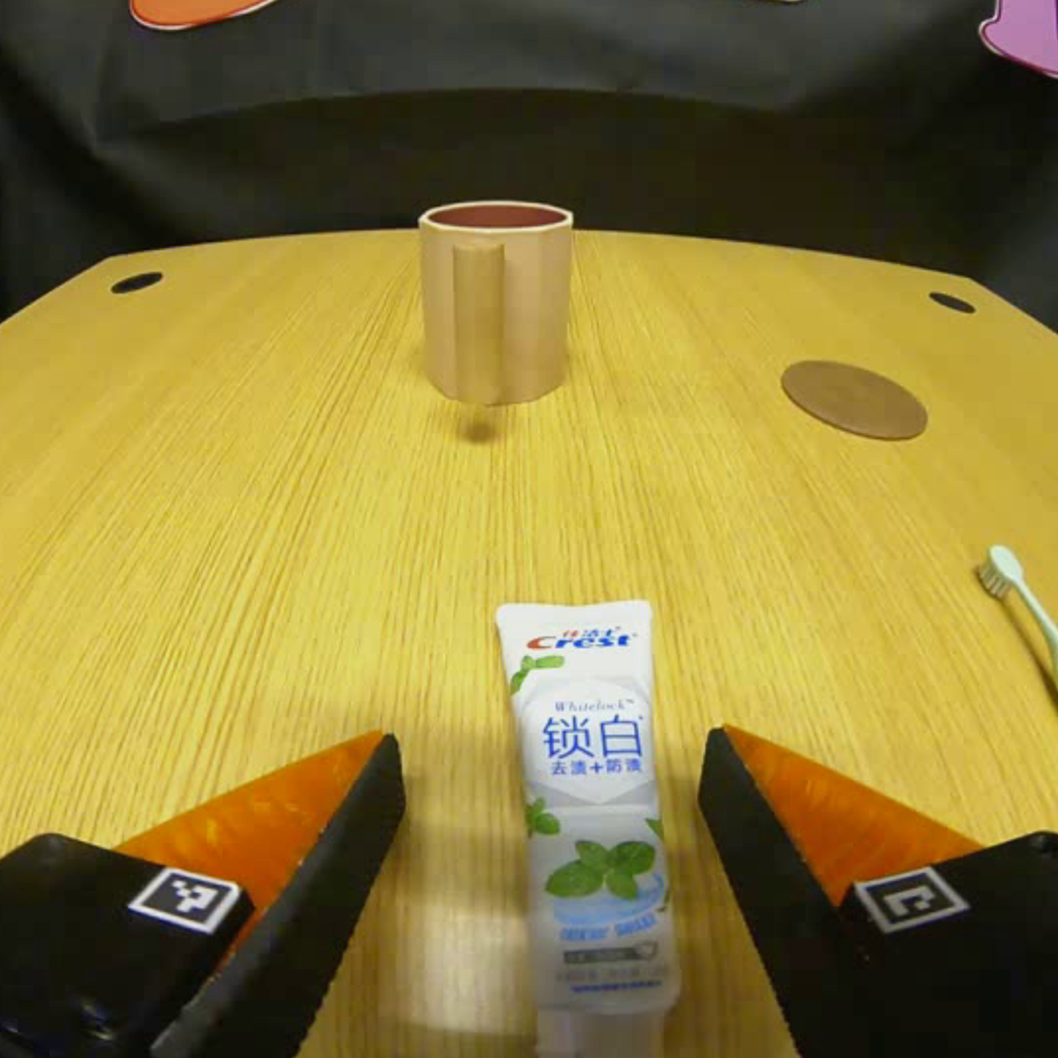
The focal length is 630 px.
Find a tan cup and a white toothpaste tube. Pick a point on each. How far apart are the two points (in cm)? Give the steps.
Tan cup: pixel (497, 300), depth ≈ 25.5 cm
White toothpaste tube: pixel (592, 818), depth ≈ 13.9 cm
Gap in the image plane ≈ 18.8 cm
Depth gap = 25.5 - 13.9 = 11.6 cm
Total distance = √(gap in the image plane² + depth gap²) = √(18.8² + 11.6²) = 22.1 cm
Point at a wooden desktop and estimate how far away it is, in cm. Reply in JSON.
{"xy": [134, 558], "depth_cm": 21.0}
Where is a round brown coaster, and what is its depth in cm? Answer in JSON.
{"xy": [856, 398], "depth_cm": 33.9}
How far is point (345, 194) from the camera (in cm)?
59.3
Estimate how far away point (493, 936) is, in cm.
11.9
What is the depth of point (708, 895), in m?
0.130
